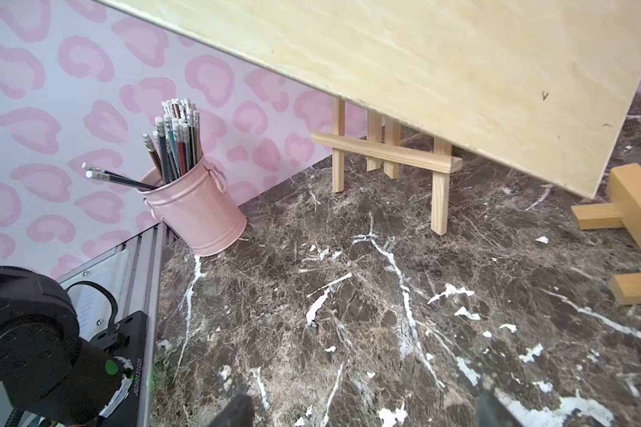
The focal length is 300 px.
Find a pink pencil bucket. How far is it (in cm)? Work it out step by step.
Position in the image: (191, 204)
Edges: (179, 178), (216, 253)
Size in pixels = sqrt((216 - 179)^2 + (253 - 178)^2) = 84 px
Actual size ≈ 11.3 cm
Distance = focal length * actual size / size in pixels = 300 * 11.3 / 84 = 40.4 cm
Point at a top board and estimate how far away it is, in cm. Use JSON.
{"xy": [503, 58], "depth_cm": 22.1}
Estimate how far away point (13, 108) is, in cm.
41.0
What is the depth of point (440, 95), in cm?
21.1
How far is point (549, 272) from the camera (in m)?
0.276
